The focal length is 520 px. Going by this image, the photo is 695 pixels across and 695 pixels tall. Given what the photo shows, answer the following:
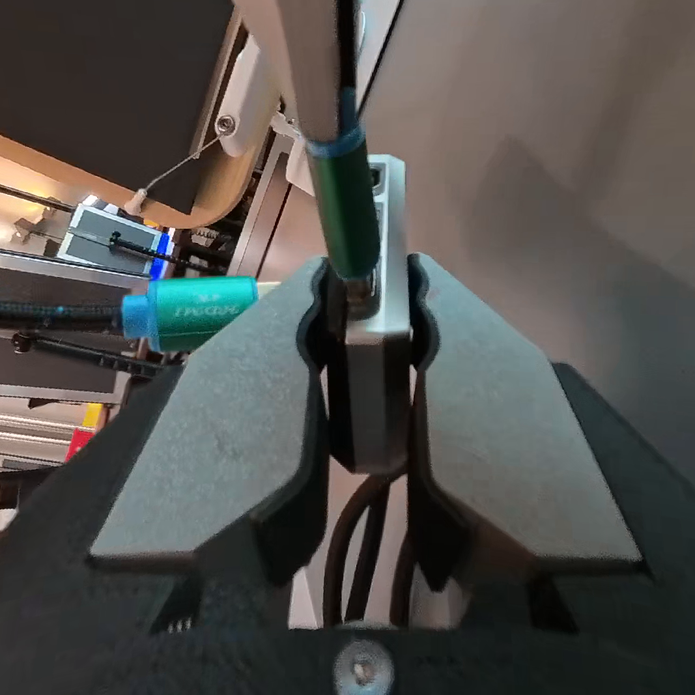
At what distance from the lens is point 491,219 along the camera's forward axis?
20.9 centimetres

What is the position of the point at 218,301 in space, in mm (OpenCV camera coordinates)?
(-33, -13, 138)

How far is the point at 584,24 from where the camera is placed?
0.601ft

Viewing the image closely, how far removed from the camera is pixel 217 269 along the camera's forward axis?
2.349 metres

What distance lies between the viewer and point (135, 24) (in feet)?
1.058

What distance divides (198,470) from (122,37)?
1.154 feet

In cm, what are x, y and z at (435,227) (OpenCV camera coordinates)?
(4.3, -5.9, 24.8)

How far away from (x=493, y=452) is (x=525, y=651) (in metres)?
0.029

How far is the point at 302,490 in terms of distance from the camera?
0.243ft

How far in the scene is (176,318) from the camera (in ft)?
0.443

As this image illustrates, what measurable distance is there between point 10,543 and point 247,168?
0.306 metres

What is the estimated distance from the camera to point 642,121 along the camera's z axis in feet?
0.495

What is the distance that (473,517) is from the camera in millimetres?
69

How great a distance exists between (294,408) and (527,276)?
12.6cm

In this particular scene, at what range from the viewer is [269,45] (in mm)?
73

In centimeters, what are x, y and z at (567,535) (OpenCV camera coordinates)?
(2.8, 2.3, 6.7)
